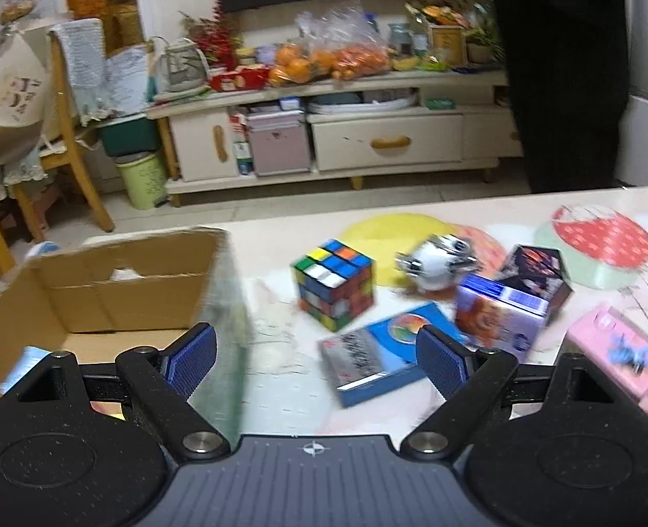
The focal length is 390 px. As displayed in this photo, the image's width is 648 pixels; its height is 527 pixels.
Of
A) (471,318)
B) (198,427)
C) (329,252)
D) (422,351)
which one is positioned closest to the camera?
(198,427)

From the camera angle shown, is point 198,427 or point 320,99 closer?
point 198,427

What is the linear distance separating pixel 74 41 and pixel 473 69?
143.0cm

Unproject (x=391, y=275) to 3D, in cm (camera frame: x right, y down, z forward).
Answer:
(6.4, 1.2, 36.0)

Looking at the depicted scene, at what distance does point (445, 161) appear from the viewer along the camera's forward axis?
4.227ft

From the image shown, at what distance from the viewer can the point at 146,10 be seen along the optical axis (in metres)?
1.179

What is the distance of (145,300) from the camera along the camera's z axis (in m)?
0.306

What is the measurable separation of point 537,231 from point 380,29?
1231 millimetres

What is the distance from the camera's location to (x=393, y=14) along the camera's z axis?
1.223 meters

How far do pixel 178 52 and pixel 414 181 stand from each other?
3.315 ft

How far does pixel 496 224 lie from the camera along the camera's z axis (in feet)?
1.326

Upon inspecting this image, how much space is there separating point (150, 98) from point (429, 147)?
1.085m

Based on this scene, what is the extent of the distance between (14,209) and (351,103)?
148.5 centimetres

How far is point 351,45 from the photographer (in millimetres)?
1119

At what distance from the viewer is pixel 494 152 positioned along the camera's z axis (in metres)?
1.264

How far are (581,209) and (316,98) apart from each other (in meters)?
1.032

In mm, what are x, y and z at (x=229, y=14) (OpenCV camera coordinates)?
(-366, -955, 1216)

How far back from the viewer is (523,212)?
0.419 m

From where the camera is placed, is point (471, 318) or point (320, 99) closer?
point (471, 318)

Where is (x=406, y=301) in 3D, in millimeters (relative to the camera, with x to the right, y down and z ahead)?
(72, 34, 330)

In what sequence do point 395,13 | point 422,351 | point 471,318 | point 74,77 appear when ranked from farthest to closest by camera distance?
point 395,13
point 74,77
point 471,318
point 422,351

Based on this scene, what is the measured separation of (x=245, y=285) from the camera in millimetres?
370

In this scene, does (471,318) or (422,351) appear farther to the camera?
(471,318)
